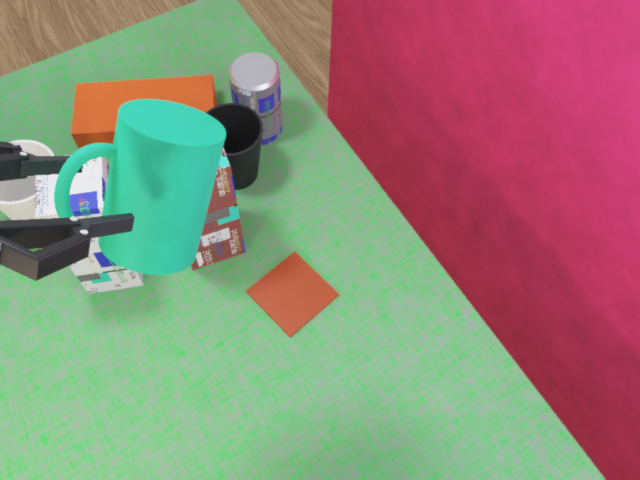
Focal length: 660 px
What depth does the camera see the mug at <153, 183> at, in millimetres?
~448 millimeters
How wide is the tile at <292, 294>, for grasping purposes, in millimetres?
~82 millimeters
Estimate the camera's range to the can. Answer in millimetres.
~836 millimeters
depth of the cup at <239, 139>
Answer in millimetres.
~901 millimeters
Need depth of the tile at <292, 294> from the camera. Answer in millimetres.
~825 millimeters
